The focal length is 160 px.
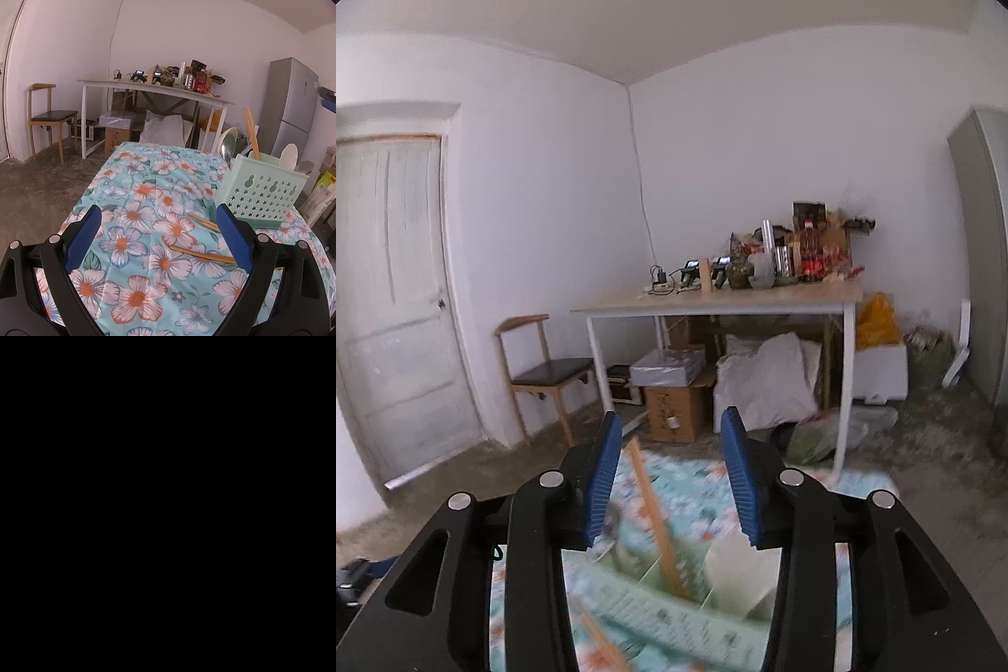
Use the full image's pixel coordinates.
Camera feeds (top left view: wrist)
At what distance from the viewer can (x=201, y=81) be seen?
52.11 inches

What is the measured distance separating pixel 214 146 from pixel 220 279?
1024 mm

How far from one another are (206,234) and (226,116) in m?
2.21

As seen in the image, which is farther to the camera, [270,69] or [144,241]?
[270,69]

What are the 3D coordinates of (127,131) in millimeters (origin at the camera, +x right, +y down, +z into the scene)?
(-349, -320, 1315)

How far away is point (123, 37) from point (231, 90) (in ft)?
6.01

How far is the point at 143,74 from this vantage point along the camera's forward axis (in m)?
1.41

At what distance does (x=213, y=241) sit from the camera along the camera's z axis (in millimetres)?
232

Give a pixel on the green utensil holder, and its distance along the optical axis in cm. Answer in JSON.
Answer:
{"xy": [261, 191], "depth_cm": 24.8}

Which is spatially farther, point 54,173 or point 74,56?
point 74,56

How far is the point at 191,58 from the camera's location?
72.29 inches

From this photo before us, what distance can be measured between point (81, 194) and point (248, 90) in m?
2.43

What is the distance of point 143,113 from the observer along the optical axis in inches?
80.25

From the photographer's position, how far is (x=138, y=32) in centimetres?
171.4

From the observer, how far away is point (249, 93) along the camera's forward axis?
6.399ft

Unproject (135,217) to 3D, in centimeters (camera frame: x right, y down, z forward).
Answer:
(-5.1, 7.8, 24.0)

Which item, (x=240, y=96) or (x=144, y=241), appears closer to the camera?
(x=144, y=241)

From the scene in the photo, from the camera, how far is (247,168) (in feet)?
0.76
